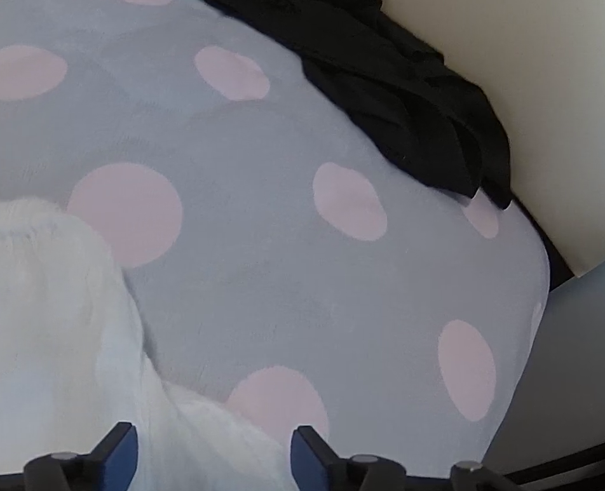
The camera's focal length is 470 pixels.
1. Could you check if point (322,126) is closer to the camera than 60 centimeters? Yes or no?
Yes
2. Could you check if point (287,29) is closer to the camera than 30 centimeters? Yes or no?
No
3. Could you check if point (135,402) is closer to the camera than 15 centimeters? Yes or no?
No
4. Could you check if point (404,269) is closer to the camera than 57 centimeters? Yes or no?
Yes
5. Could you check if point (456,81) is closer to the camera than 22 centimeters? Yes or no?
No
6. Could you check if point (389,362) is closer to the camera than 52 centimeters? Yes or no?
Yes
